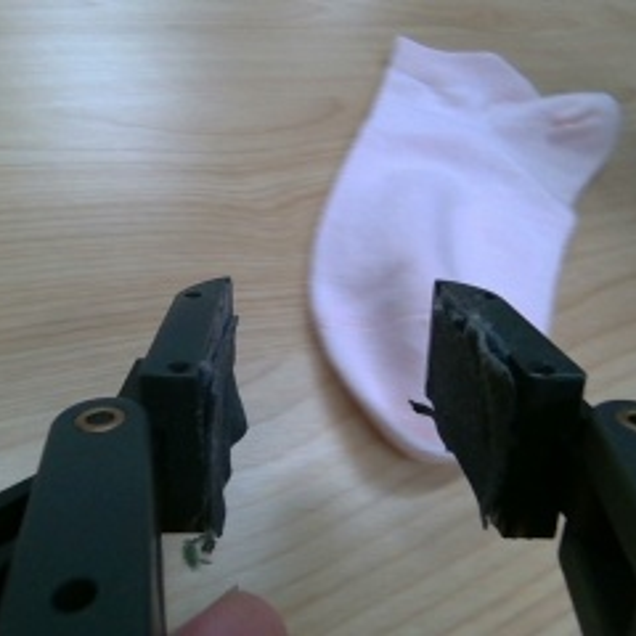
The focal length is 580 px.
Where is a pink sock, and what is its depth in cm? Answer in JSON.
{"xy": [475, 157], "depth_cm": 20.7}
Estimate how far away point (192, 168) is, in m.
0.170
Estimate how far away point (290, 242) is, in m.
0.164
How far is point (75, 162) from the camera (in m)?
0.159
